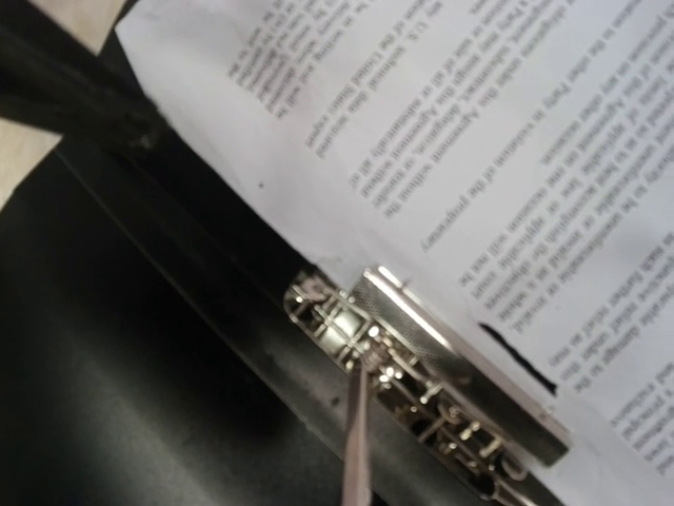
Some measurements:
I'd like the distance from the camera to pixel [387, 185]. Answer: 13.9 centimetres
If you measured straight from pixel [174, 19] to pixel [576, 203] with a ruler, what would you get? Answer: 13.2 centimetres
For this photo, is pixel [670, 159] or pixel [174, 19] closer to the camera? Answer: pixel [670, 159]
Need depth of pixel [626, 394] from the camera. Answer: 11.9 centimetres
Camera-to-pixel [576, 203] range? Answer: 12.2 centimetres
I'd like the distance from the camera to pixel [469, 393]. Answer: 13.3 centimetres
